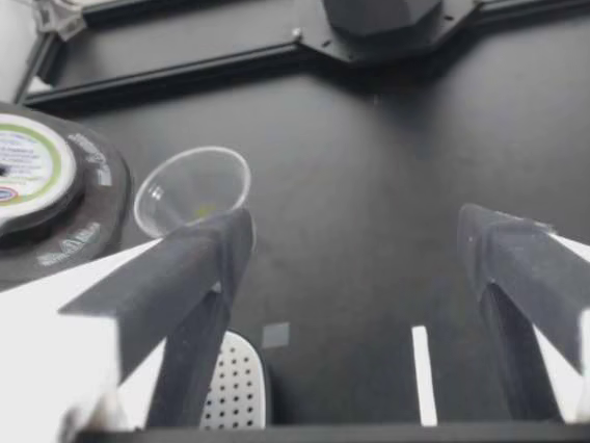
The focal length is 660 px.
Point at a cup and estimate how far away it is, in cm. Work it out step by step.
Position in the image: (195, 188)
Endpoints: (134, 206), (249, 167)
Apparent size = sqrt((249 - 134)**2 + (206 - 167)**2) = 121 px
Physical size ~ 9.3 cm
Distance from the camera = focal length * physical size / apparent size = 660 * 9.3 / 121 = 50.7 cm
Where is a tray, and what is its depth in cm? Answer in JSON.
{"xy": [238, 396], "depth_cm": 43.2}
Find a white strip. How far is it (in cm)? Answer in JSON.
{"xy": [422, 374], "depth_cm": 45.1}
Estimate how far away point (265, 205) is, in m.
0.576
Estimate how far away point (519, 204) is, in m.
0.522
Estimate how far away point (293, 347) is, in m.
0.484
